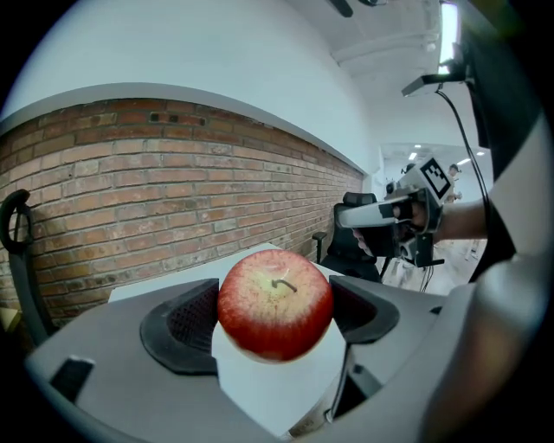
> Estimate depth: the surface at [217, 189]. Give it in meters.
0.526m
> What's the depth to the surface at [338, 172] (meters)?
1.386m
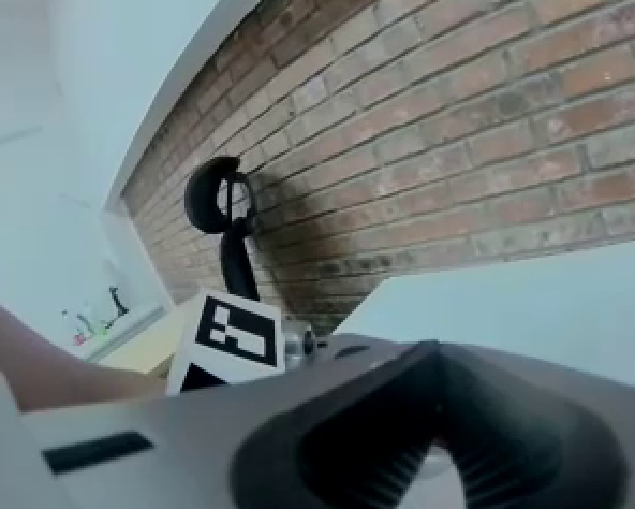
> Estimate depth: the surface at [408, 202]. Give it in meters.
0.609m
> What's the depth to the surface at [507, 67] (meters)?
0.359m
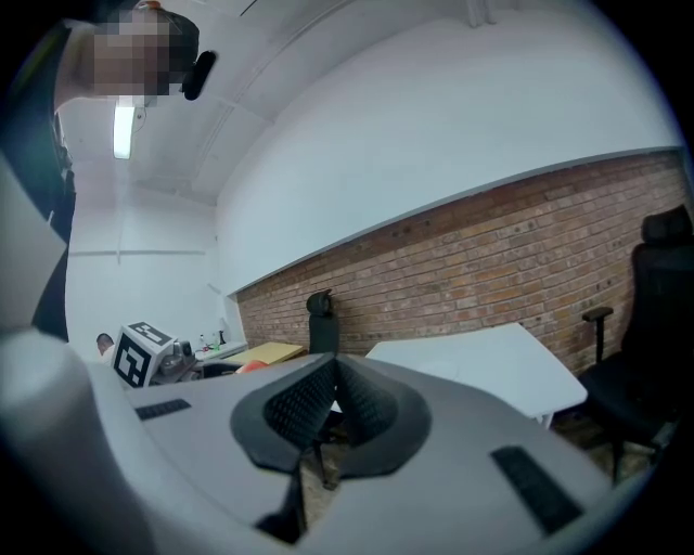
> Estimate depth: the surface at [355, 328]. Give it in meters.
1.072m
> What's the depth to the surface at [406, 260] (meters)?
0.885m
